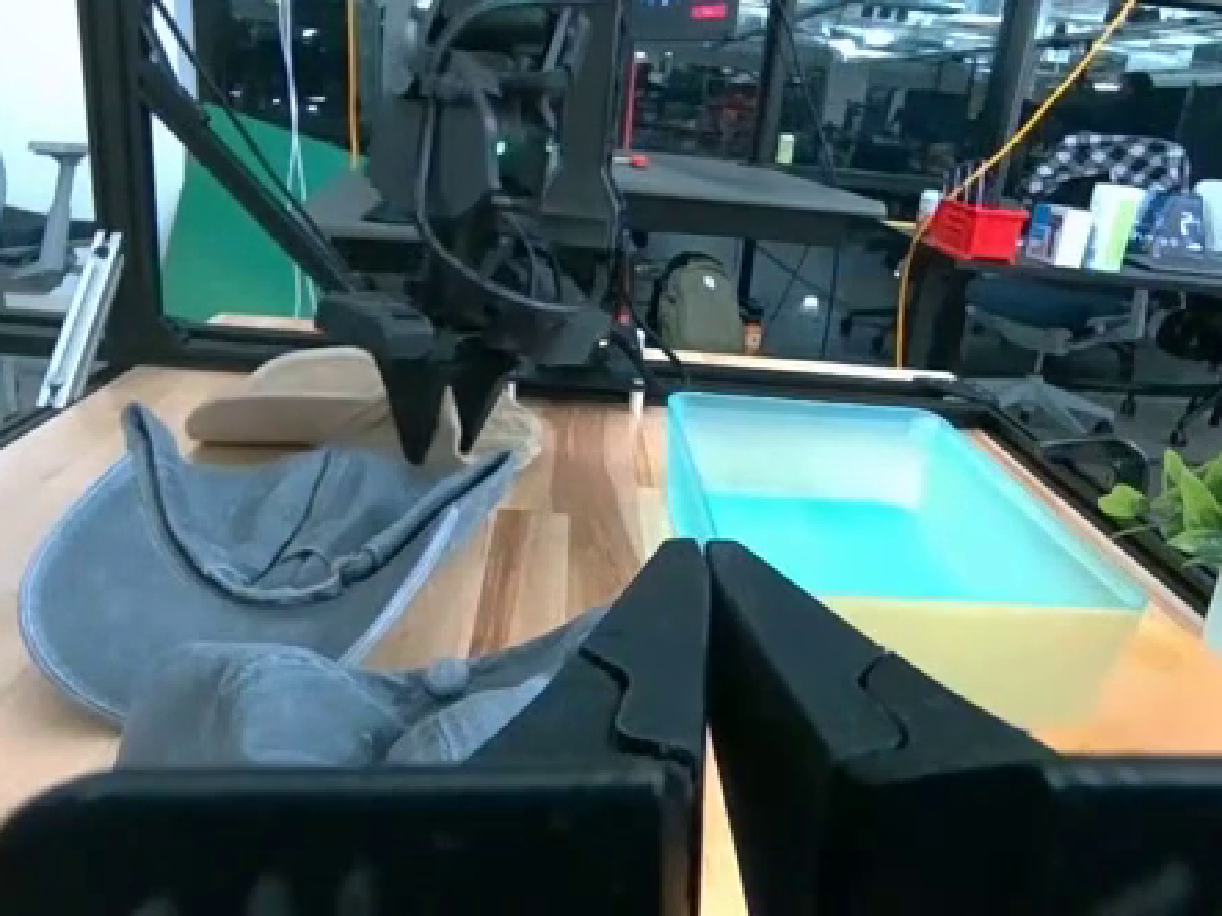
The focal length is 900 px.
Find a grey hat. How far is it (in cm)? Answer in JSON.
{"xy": [277, 553], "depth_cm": 44.0}
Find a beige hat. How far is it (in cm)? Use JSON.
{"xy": [310, 404], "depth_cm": 54.5}
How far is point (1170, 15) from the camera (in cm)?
289.2
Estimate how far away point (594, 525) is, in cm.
53.1
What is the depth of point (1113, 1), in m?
2.865
